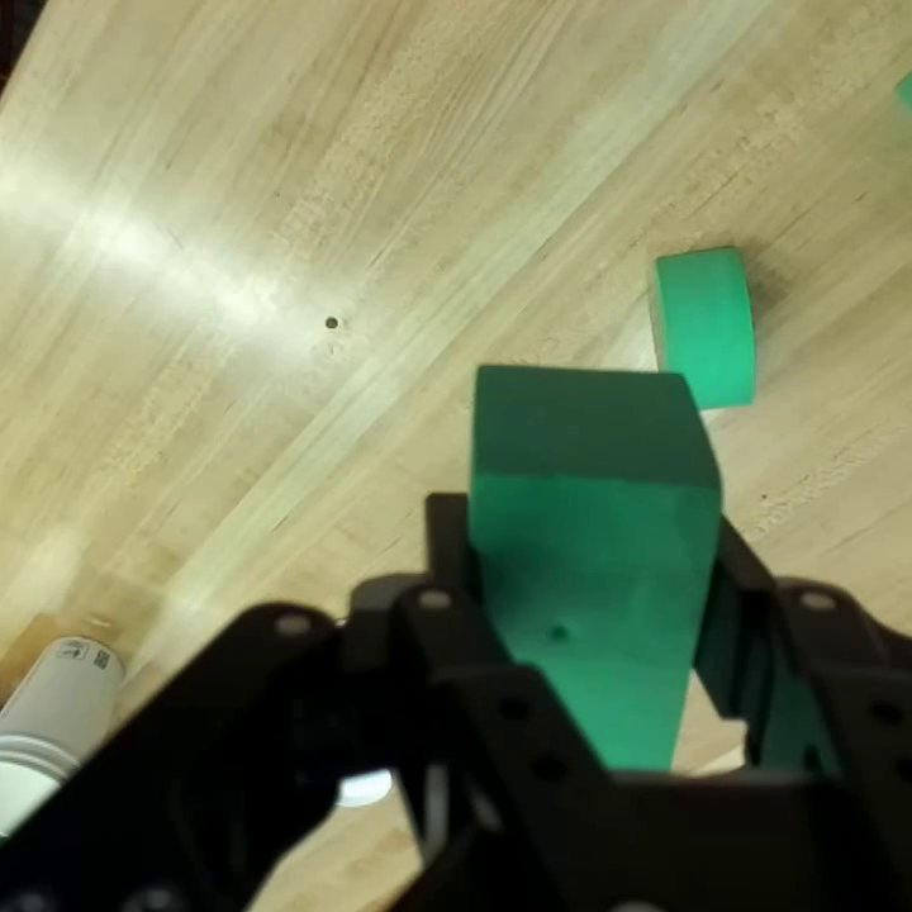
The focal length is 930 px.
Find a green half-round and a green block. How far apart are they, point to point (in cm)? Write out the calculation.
Green half-round: at (708, 326), depth: about 41.3 cm
Green block: at (603, 602), depth: about 14.7 cm
Gap in the image plane: about 13.1 cm
Depth gap = 41.3 - 14.7 = 26.6 cm
Total distance = sqrt(gap in the image plane^2 + depth gap^2) = sqrt(13.1^2 + 26.6^2) = 29.7 cm
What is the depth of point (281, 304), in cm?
47.0
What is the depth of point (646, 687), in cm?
15.2
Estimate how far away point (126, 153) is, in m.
0.432
